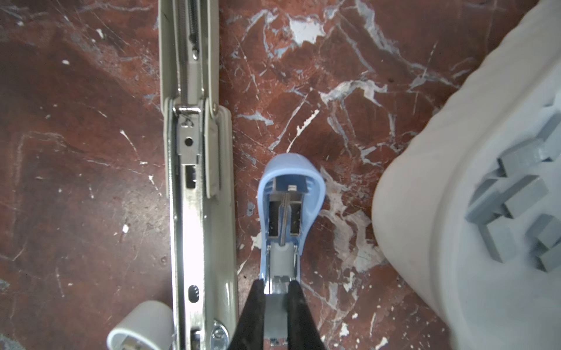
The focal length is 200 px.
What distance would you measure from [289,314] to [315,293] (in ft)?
0.229

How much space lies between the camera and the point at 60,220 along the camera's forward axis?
12.2cm

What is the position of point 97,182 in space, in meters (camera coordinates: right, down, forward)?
(-0.108, 0.003, 0.121)

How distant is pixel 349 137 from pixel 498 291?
0.458 feet

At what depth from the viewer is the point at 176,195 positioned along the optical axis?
0.097 m

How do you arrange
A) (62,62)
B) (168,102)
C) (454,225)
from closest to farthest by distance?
(454,225) → (168,102) → (62,62)

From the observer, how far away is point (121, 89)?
0.118 metres

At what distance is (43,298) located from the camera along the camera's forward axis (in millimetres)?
125

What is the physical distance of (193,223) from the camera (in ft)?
0.321

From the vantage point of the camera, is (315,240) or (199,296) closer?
(199,296)

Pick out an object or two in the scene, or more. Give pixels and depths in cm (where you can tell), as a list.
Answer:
- blue stapler (291, 197)
- small grey staple strip (275, 313)
- long-reach stapler (194, 152): 9.6 cm
- staples (516, 194)
- white bin (410, 212): 8.3 cm

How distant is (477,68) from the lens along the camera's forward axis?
4.92 inches

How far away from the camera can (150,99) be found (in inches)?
4.68

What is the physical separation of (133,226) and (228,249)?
6.2cm

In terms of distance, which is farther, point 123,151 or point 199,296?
point 123,151

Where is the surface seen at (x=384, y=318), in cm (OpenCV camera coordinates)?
(7.6, 9.1, 13.4)

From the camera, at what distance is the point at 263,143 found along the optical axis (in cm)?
12.3
